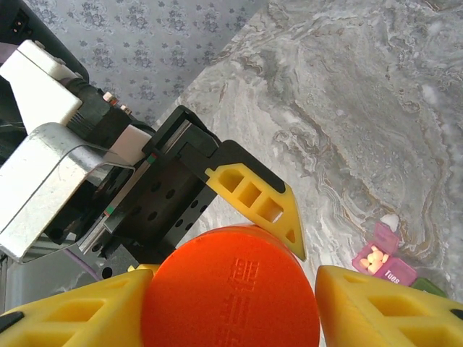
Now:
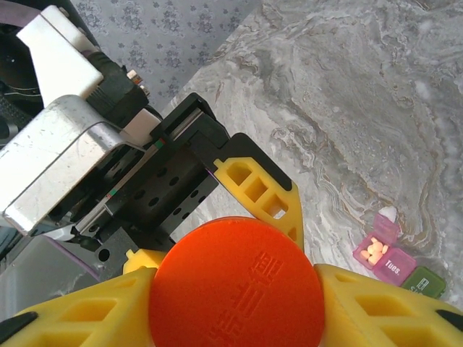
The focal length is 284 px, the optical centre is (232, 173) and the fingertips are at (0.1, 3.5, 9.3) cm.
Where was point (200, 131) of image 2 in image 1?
[189, 142]
